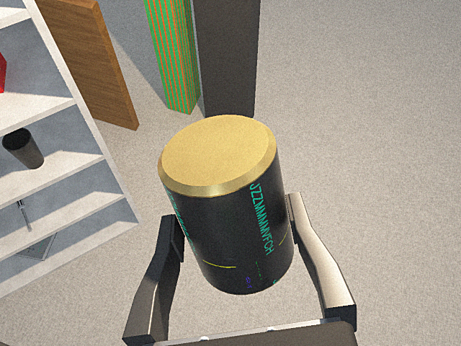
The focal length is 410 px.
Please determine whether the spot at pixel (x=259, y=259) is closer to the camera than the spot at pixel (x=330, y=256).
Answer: no
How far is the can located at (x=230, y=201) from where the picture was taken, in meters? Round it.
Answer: Close to 0.23 m.
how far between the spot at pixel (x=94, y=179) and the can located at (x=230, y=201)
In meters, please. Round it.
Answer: 1.21 m
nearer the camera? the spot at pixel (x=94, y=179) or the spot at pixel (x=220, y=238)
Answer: I'd say the spot at pixel (x=220, y=238).
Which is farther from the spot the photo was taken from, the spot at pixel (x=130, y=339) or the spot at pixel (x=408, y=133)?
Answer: Farther: the spot at pixel (x=408, y=133)
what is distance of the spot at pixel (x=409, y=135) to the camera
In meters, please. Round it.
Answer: Close to 1.73 m.
